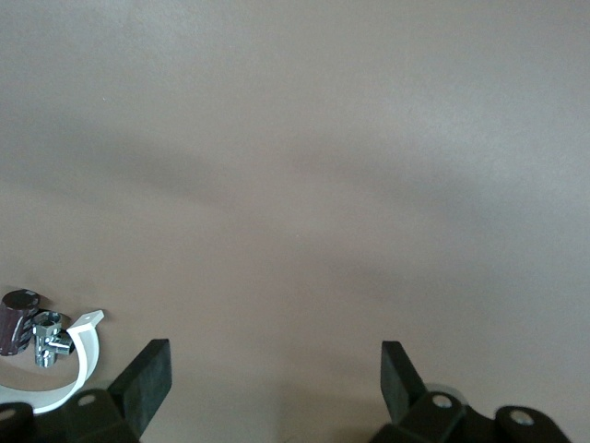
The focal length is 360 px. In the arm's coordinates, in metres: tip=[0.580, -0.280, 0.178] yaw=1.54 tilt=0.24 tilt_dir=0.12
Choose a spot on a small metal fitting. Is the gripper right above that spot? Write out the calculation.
Small metal fitting: at (46, 339)
Spot straight below the gripper: (278, 228)
Gap right in the image ≈ -0.238 m
Gap up in the image ≈ -0.105 m
Image right, in the arm's axes = (cos(yaw), sin(yaw)) = (cos(1.54), sin(1.54)) = (0.031, 1.000)
Image up, in the arm's axes = (-sin(yaw), cos(yaw)) = (-1.000, 0.031)
Move = gap right × image right + gap up × image up = -0.238 × (0.031, 1.000) + (-0.105) × (-1.000, 0.031) = (0.098, -0.241) m
Goal = tip + move = (0.580, -0.280) + (0.098, -0.241) = (0.678, -0.521) m
Length of the move = √(0.098² + (-0.241)²) = 0.260 m
Lined up (within 0.02 m)? 0.260 ≥ 0.02, so no
